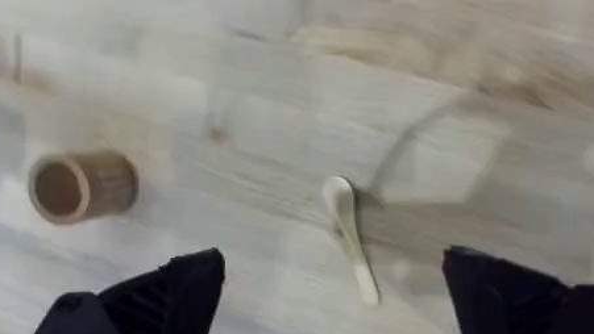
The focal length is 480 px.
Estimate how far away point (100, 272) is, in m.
0.455
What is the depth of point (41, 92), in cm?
43.5
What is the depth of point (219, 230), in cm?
42.2
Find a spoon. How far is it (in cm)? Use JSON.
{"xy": [339, 192], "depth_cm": 38.9}
